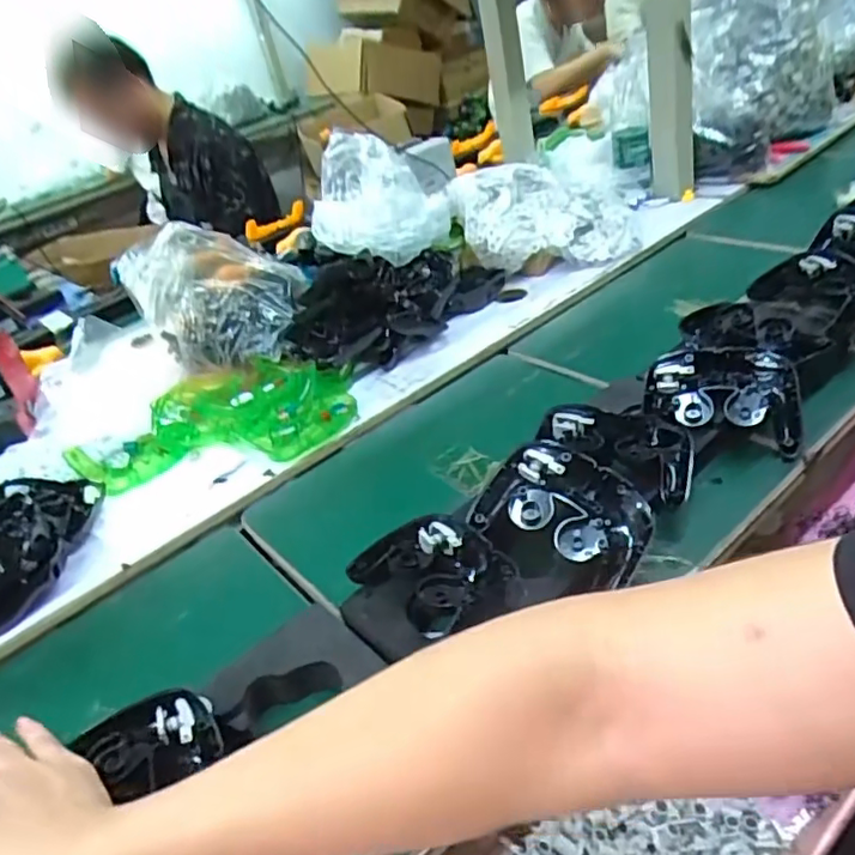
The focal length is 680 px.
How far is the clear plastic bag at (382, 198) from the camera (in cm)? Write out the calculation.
Opposite edges: (313, 209), (453, 209)
Physical size ≈ 21.9 cm
Apparent size = 453 - 313 = 140 px
Distance = focal length · physical size / apparent size = 680 · 21.9 / 140 = 106.4 cm
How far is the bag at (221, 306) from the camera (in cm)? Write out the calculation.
Opposite edges: (114, 262), (282, 338)
Physical size ≈ 25.4 cm
Apparent size = √((282 - 114)² + (338 - 262)²) = 184 px
Distance = focal length · physical size / apparent size = 680 · 25.4 / 184 = 93.9 cm
